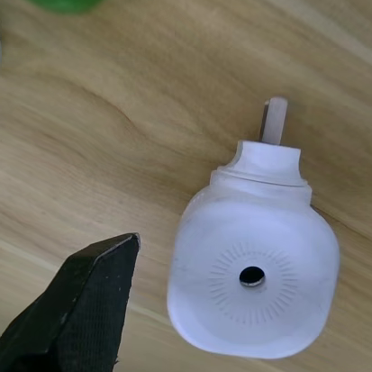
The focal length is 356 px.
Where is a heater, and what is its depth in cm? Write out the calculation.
Pixel: (252, 275)
Edges: (241, 355), (281, 98)
Size in the image = √((281 - 241)² + (355 - 98)²) = 260 px
Actual size ≈ 8.8 cm
Distance = focal length · actual size / size in the image = 356 · 8.8 / 260 = 12.0 cm
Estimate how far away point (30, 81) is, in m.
0.129
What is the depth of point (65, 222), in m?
0.144
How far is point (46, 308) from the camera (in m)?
0.062
